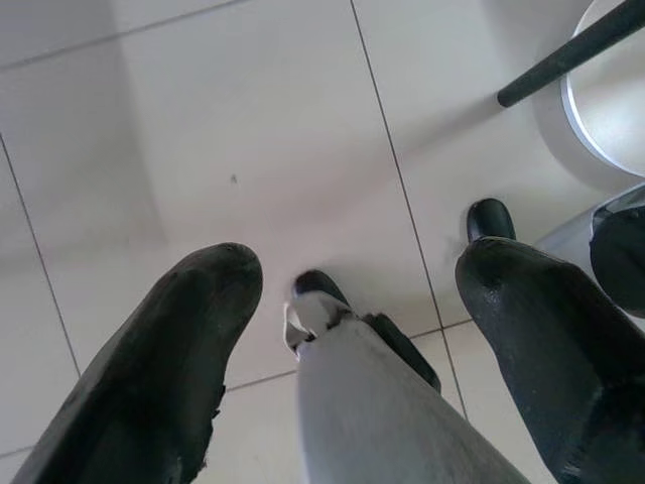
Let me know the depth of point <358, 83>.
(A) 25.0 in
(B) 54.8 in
A
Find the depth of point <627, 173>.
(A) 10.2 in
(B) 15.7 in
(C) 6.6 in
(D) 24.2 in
D
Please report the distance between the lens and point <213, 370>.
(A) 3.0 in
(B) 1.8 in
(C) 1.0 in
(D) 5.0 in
A
